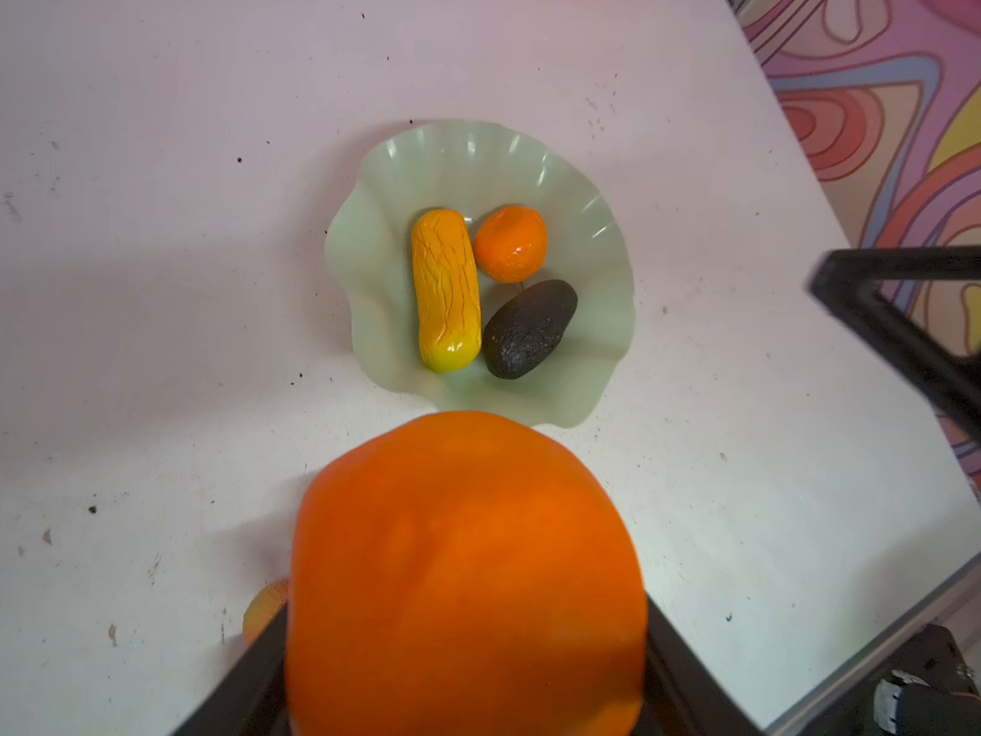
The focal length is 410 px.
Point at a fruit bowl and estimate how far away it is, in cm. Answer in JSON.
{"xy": [472, 167], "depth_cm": 33.1}
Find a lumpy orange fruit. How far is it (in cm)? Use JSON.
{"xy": [468, 622], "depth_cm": 6.3}
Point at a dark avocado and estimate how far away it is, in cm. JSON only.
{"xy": [525, 328], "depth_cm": 29.8}
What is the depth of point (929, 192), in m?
0.48
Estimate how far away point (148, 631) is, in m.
0.24
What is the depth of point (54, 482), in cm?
24.2
